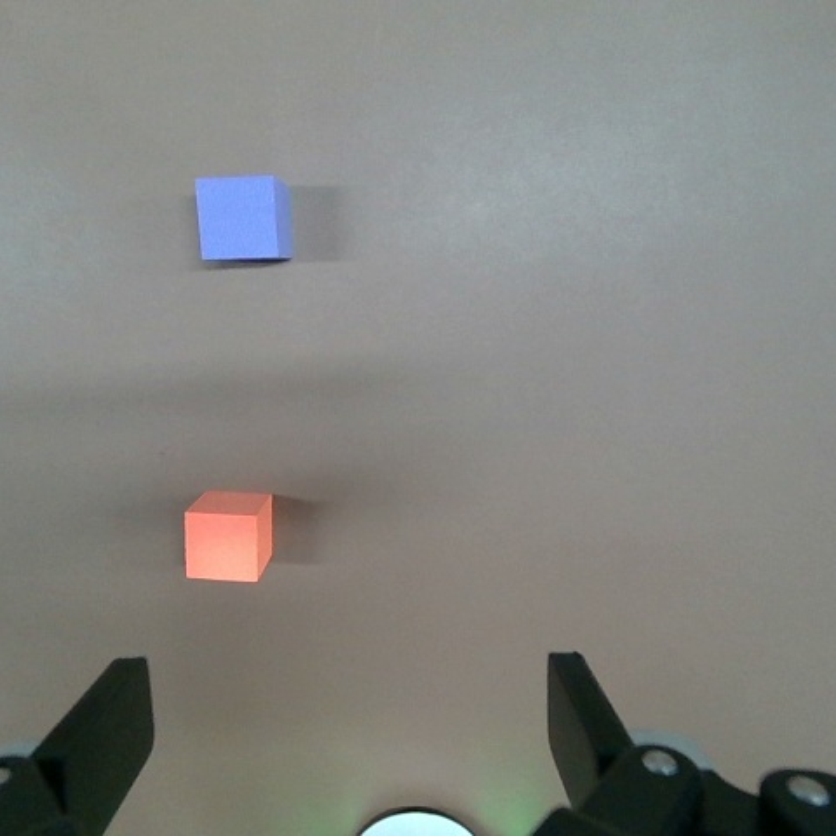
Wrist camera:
gripper translation to the blue block at pixel (241, 209): 10.1 cm to the left, 17.8 cm up and 36.8 cm forward
the orange block at pixel (229, 526) ahead of fingertips along the gripper's axis: 39.7 cm
lateral gap from the jaws to the orange block at pixel (229, 526): 12.4 cm to the left
